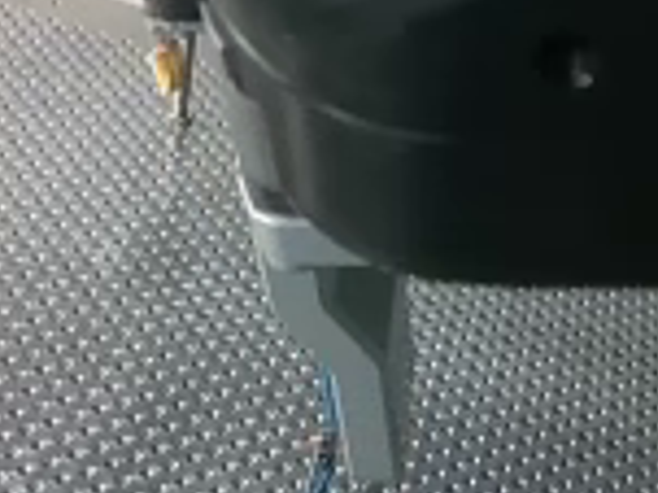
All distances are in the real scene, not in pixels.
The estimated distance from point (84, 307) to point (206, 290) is 3.1 inches.
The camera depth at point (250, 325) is 34.6 inches.
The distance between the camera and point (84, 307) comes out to 34.1 inches.
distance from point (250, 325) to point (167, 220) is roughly 4.7 inches
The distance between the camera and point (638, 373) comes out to 35.9 inches.
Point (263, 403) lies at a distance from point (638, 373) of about 10.7 inches.
